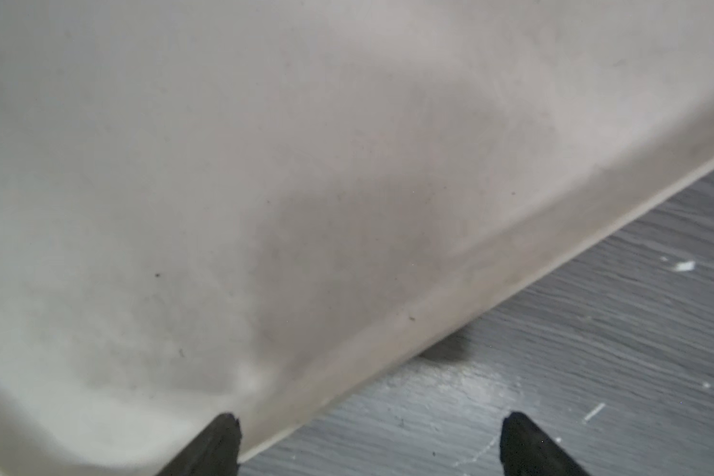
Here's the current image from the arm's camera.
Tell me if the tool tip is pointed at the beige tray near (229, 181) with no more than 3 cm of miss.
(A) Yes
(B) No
B
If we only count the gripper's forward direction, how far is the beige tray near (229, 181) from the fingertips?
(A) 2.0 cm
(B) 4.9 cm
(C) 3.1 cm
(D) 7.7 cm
C
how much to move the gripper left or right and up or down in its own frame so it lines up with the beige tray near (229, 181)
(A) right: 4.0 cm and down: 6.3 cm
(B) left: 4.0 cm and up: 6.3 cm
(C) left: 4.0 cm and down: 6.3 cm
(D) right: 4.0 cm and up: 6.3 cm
B
